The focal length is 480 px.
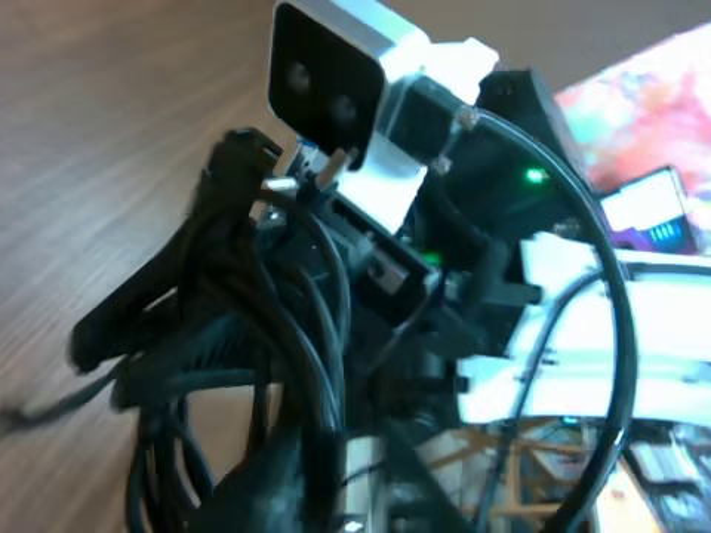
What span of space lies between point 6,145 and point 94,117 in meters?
0.075

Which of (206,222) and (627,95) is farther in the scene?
(627,95)

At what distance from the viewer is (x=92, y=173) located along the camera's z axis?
0.353 m

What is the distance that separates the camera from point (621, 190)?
2165mm

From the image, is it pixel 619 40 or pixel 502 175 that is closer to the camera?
pixel 502 175

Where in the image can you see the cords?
[240, 339]

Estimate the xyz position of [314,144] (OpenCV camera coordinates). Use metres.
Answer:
(-0.014, -0.042, 0.166)

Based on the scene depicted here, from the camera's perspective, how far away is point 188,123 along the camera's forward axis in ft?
1.477

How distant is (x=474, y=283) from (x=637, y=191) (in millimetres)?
2257

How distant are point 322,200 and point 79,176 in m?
0.264

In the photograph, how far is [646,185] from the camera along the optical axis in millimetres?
2122

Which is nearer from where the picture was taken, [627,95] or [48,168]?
[48,168]

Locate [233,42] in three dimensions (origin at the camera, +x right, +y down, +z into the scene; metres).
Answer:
(-0.141, -0.258, 0.548)

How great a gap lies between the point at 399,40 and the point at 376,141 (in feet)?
0.099

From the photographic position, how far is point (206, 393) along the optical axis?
377 mm

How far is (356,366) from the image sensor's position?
7.37 inches

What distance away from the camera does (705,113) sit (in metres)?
2.034

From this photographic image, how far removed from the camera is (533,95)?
0.204 meters
